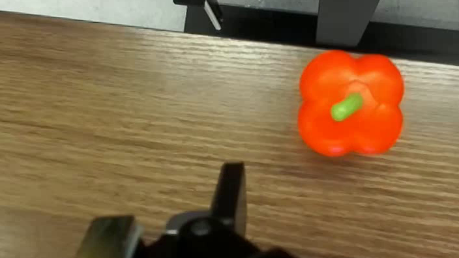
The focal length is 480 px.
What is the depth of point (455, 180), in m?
0.258
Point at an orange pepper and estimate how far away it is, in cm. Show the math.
Position in the image: (353, 105)
Edge pixels: (302, 102), (397, 104)
Span in pixels = √((397 - 302)² + (104 - 102)²) = 95 px
True span ≈ 4.0 cm
Depth = focal length · true span / span in pixels = 480 · 4.0 / 95 = 20.2 cm
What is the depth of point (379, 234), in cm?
25.8
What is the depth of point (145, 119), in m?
0.266
